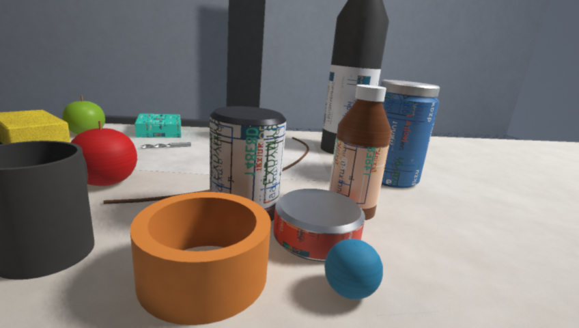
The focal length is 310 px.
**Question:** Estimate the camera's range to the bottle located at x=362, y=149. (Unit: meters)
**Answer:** 0.322 m

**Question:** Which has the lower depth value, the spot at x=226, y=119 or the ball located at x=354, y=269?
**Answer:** the ball located at x=354, y=269

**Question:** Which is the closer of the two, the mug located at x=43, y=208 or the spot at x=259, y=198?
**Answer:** the mug located at x=43, y=208

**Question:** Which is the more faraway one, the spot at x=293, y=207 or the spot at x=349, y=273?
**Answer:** the spot at x=293, y=207

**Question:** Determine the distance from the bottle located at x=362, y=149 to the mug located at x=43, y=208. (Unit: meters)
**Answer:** 0.269 m

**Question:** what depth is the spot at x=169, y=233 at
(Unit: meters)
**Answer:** 0.255 m

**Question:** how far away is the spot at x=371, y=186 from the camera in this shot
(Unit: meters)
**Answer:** 0.337 m

